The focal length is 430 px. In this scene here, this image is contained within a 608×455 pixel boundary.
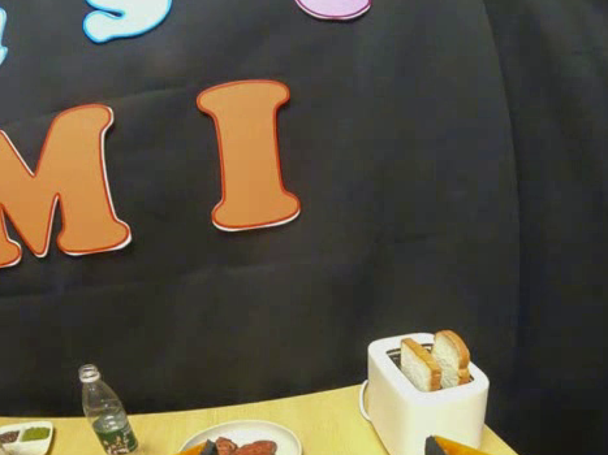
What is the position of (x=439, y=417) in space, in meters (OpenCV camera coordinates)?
(0.161, 0.253, 0.428)

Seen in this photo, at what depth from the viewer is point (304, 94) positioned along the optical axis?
760mm

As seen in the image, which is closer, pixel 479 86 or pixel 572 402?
pixel 572 402

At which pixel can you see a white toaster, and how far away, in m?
(426, 410), 0.426 m

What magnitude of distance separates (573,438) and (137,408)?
947mm

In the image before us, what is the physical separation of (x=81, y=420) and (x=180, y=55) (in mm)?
878

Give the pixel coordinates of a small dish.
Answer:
[25, 438]

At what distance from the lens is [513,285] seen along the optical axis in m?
0.847

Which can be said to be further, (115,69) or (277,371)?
(277,371)

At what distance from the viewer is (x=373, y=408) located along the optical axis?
0.588 meters

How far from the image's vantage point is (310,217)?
2.563 feet

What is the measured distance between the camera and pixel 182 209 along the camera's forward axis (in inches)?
29.53

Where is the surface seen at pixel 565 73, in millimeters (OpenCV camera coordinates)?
(508, -360, 654)

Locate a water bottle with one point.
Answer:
(110, 423)

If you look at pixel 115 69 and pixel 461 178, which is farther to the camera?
pixel 461 178

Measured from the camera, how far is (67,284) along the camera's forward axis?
733 millimetres

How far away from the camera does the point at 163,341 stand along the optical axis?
77.4cm

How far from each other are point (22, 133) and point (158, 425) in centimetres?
71.2

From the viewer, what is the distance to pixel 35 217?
0.706m

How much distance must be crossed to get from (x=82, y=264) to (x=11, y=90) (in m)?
0.450
